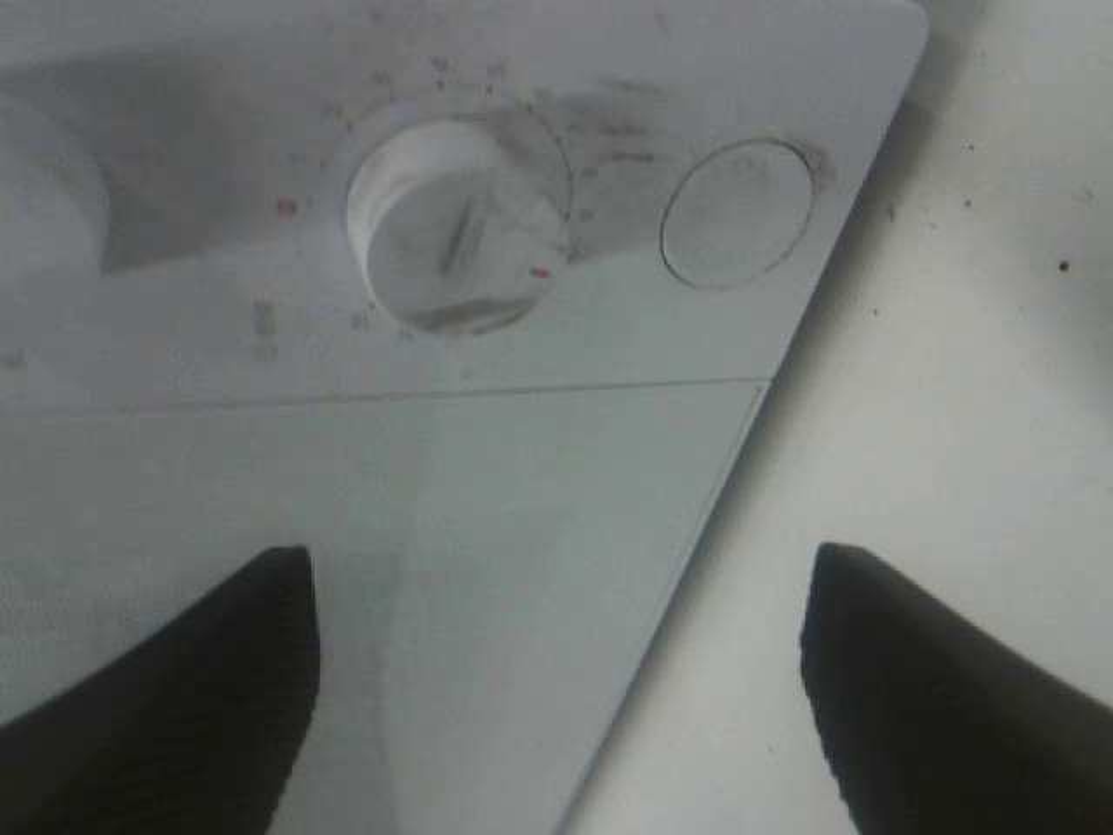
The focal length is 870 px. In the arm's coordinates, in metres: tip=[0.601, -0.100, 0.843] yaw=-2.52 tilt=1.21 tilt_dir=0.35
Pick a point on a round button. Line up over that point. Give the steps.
Round button: pixel (736, 216)
Where the gripper would land: (1094, 532)
Error right in the picture ~ -0.051 m
Error up in the picture ~ 0.060 m
Picture right, in the arm's axes = (cos(yaw), sin(yaw)) = (cos(-2.52), sin(-2.52)) = (-0.813, -0.582)
Picture up, in the arm's axes = (-sin(yaw), cos(yaw)) = (0.582, -0.813)
Move = error right * picture right + error up * picture up = -0.051 * (-0.813, -0.582) + 0.060 * (0.582, -0.813) = (0.076, -0.019) m
New position = tip + move = (0.601, -0.100) + (0.076, -0.019) = (0.677, -0.119) m
Length of the move = sqrt(0.076**2 + (-0.019)**2) = 0.078 m
Lined up to begin with (within 0.02 m)? 0.078 >= 0.02, so no
